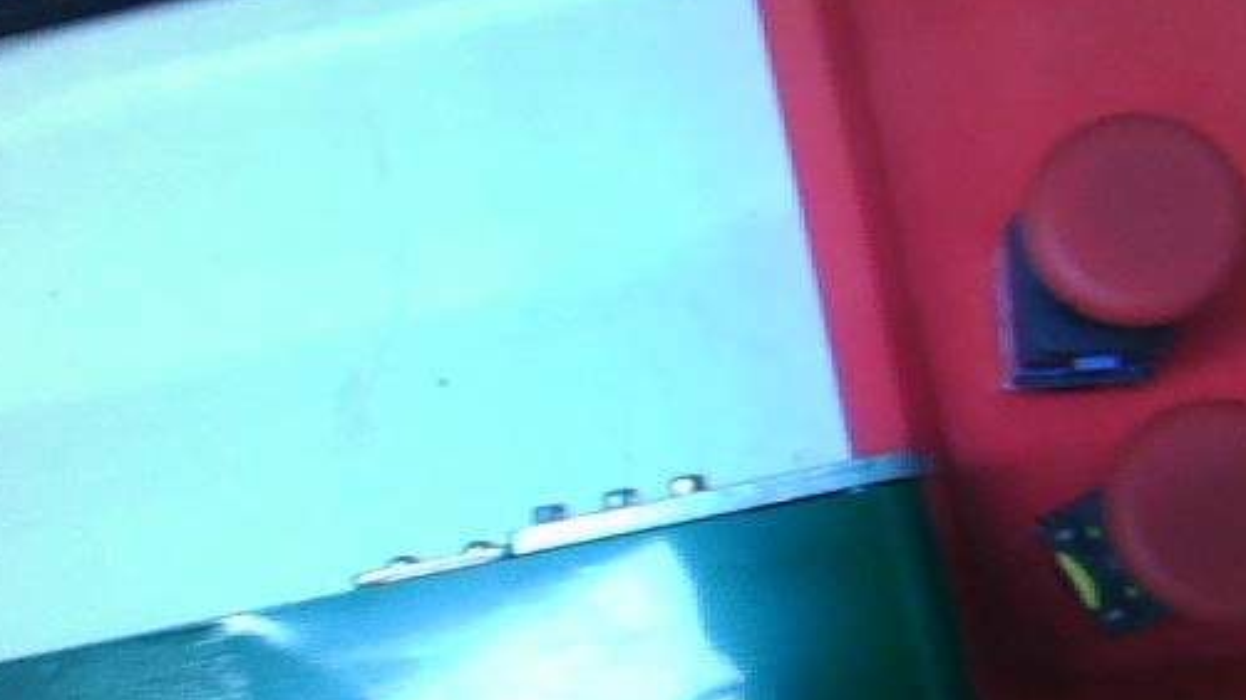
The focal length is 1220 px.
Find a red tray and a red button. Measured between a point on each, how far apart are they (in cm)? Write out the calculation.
Red tray: at (936, 55), depth ≈ 30.1 cm
Red button: at (1135, 214), depth ≈ 21.4 cm
Gap across the image ≈ 6.1 cm
Depth gap = 30.1 - 21.4 = 8.7 cm
Distance = √(gap across the image² + depth gap²) = √(6.1² + 8.7²) = 10.6 cm
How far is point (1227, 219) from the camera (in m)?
0.21
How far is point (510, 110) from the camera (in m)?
0.32
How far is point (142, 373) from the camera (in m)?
0.32
